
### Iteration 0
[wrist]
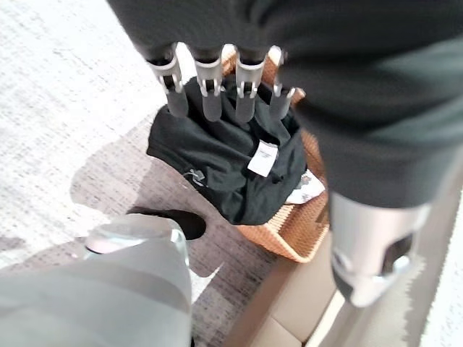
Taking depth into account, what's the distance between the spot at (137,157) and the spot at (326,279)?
489 mm

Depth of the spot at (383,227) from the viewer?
70 mm


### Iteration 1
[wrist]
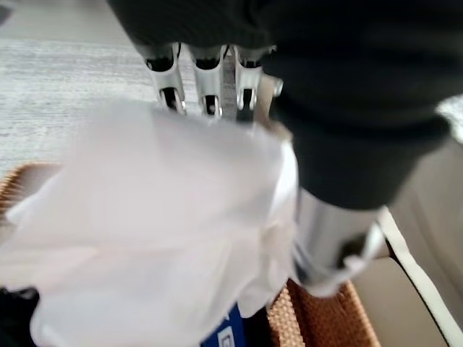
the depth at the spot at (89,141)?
136 mm

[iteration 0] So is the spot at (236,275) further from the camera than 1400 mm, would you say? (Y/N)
N

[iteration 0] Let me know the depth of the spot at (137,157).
547 mm

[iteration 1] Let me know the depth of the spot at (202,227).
145 mm

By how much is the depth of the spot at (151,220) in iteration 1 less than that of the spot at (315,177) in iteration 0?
453 mm

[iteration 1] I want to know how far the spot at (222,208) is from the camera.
143 mm

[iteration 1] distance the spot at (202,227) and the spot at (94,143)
82 mm

